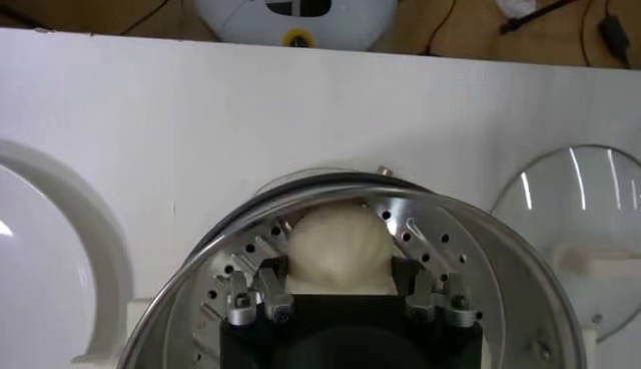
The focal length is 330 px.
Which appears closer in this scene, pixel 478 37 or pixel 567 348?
pixel 567 348

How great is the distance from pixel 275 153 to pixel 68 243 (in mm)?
239

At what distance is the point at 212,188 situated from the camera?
0.382m

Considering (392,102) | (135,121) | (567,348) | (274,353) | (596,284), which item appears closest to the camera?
(274,353)

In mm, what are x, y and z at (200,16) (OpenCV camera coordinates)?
(-330, -459, 882)

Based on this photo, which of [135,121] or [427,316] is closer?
[427,316]

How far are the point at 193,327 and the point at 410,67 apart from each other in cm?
35.6

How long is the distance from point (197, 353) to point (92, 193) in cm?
23.2

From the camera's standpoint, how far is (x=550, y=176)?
440mm

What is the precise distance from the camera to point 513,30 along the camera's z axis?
1.301m

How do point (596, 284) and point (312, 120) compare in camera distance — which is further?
point (596, 284)

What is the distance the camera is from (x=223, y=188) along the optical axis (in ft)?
1.259

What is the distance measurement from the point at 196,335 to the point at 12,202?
26.4 cm

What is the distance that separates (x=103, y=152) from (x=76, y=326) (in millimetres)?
192

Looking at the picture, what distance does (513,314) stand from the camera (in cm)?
26.0

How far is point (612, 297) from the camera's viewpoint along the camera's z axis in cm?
47.6

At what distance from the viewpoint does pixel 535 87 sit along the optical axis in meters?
0.428

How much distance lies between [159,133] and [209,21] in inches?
24.94

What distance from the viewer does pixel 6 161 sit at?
1.144 feet

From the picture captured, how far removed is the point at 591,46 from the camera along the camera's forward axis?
135.6 cm

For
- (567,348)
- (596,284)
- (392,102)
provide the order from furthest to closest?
(596,284), (392,102), (567,348)

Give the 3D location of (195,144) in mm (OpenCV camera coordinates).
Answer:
(-145, -49, 374)

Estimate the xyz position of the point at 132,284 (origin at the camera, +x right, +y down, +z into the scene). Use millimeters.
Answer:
(-222, 111, 382)
